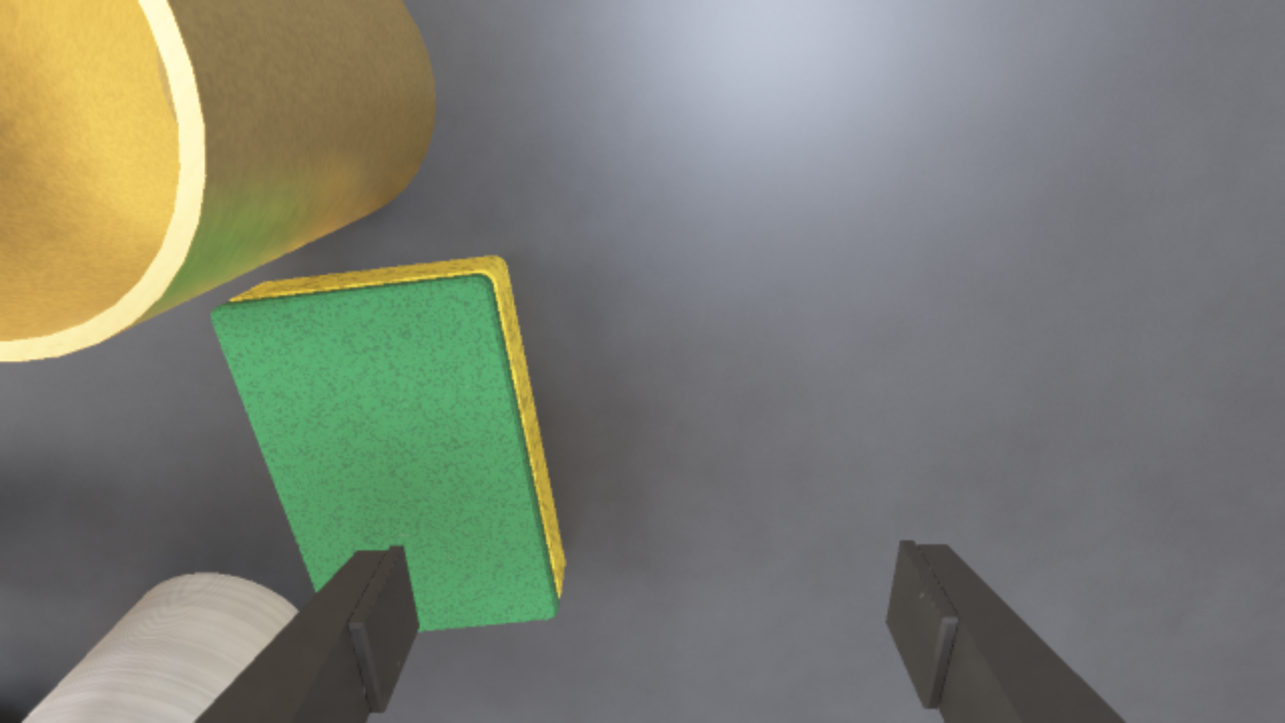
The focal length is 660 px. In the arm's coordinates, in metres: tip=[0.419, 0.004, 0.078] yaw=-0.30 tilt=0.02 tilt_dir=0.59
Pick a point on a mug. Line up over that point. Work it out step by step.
Mug: pixel (251, 147)
Where the gripper would land: (643, 335)
Error right in the image ≈ -0.055 m
Error up in the image ≈ 0.063 m
Image right, in the arm's axes = (cos(yaw), sin(yaw)) = (cos(-0.30), sin(-0.30)) = (0.955, -0.296)
Image up, in the arm's axes = (-sin(yaw), cos(yaw)) = (0.296, 0.955)
Move = error right · image right + error up · image up = -0.055 · (0.955, -0.296) + 0.063 · (0.296, 0.955) = (-0.034, 0.076) m
Target = tip + move = (0.419, 0.004) + (-0.034, 0.076) = (0.385, 0.080) m
Length of the move = √((-0.034)² + 0.076²) = 0.083 m
Lined up before moving (within 0.02 m)? 0.083 ≥ 0.02, so no
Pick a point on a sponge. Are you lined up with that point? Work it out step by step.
Sponge: pixel (404, 430)
Where the gripper would land: (643, 335)
Error right in the image ≈ -0.067 m
Error up in the image ≈ -0.018 m
Image right, in the arm's axes = (cos(yaw), sin(yaw)) = (cos(-0.30), sin(-0.30)) = (0.955, -0.296)
Image up, in the arm's axes = (-sin(yaw), cos(yaw)) = (0.296, 0.955)
Move = error right · image right + error up · image up = -0.067 · (0.955, -0.296) + (-0.018) · (0.296, 0.955) = (-0.069, 0.003) m
Target = tip + move = (0.419, 0.004) + (-0.069, 0.003) = (0.350, 0.007) m
Length of the move = √((-0.069)² + 0.003²) = 0.069 m
Lined up (within 0.02 m)? 0.069 ≥ 0.02, so no
